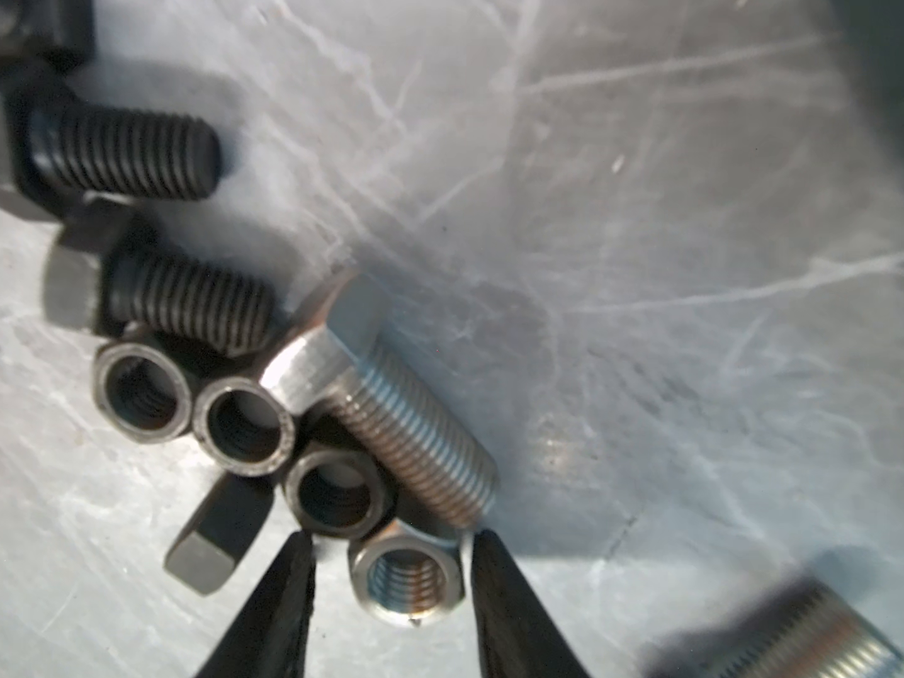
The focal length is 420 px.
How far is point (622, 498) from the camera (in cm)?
9.3
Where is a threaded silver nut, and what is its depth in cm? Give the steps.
Pixel: (403, 565)
Opposite edges: (365, 610), (454, 529)
Apparent size = sqrt((454 - 365)^2 + (610 - 529)^2) = 120 px
Real size ≈ 2.5 cm
Depth = focal length * real size / apparent size = 420 * 2.5 / 120 = 8.8 cm
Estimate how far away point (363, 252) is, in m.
0.083
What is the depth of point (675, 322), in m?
0.081
